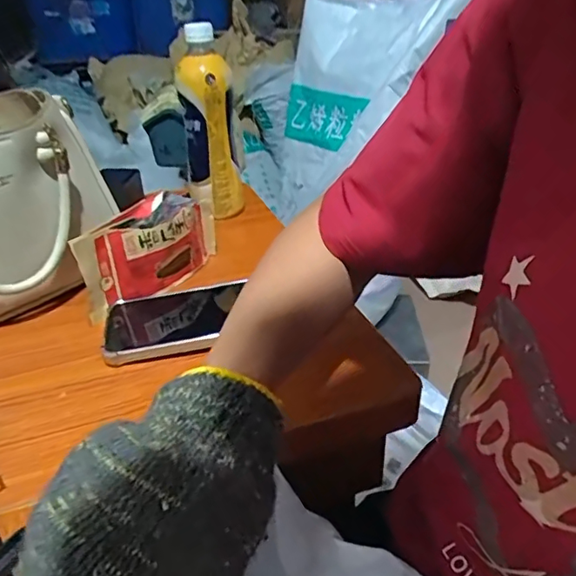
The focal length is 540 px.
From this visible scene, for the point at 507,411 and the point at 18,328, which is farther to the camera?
the point at 18,328

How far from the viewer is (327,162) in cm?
113.0

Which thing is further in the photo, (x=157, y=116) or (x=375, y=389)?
(x=157, y=116)

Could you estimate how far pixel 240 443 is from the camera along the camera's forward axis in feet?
0.675

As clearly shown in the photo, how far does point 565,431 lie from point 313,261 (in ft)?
0.560

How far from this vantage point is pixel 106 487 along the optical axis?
188 millimetres

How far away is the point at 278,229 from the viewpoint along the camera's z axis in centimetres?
65.7

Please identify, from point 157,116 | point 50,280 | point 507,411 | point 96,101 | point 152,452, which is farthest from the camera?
point 96,101

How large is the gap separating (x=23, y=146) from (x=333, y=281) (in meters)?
0.275

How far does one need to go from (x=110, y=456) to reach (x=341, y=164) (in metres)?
0.919

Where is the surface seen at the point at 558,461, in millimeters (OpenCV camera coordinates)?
(105, 68, 211)

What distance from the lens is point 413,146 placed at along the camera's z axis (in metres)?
0.282

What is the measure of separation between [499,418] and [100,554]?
0.168m

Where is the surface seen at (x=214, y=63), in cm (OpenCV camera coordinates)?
(-7.9, -24.1, 58.0)

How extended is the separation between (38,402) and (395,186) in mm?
292

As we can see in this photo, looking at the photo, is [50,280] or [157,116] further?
[157,116]

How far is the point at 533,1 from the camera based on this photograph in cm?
20.4

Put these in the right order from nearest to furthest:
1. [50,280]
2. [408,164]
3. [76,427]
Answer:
[408,164], [76,427], [50,280]

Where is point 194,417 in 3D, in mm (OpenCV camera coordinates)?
(-37, 51, 212)

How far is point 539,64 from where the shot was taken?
0.667 ft

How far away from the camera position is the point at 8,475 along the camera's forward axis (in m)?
0.333

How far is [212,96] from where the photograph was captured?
59.8 centimetres
